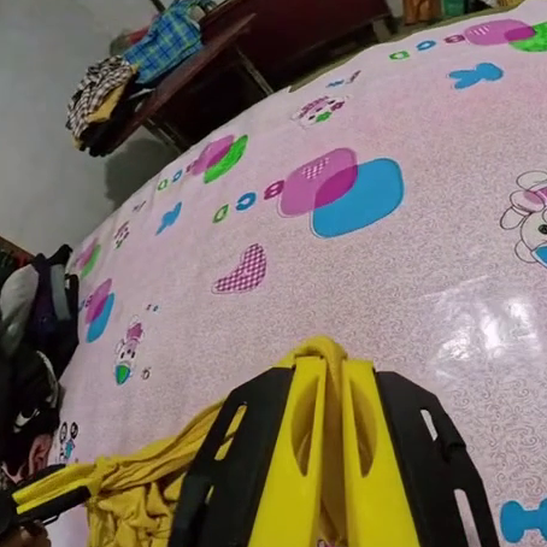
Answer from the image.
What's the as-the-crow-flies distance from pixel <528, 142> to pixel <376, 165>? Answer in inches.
approx. 8.3 in

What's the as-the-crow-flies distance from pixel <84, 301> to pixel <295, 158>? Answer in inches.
approx. 31.7 in

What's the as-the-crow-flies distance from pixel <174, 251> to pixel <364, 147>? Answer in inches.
approx. 17.2 in

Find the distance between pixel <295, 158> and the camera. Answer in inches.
approx. 24.4 in

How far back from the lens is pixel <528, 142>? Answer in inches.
approx. 13.4 in

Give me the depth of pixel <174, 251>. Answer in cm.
approx. 72.9 cm

